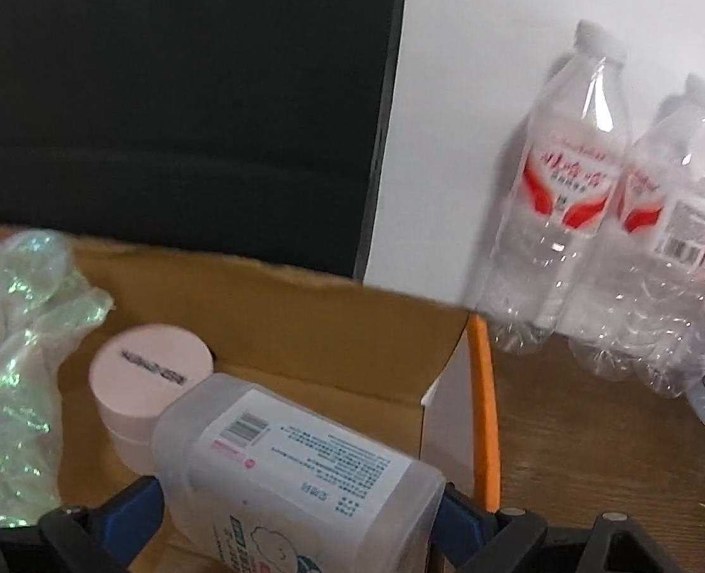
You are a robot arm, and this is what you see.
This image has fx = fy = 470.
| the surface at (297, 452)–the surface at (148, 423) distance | 9.4 cm |
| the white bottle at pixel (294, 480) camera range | 10.2 cm |
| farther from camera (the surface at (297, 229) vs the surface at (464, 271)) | the surface at (464, 271) |
